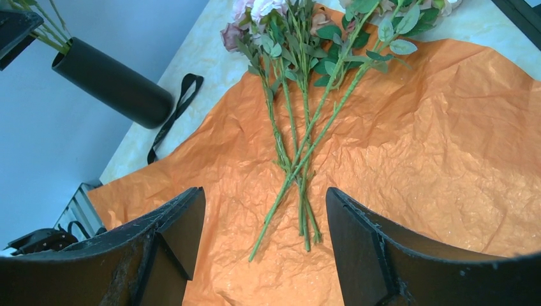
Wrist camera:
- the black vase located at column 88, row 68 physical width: 3.3 inches
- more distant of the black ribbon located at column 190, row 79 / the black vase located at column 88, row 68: the black ribbon
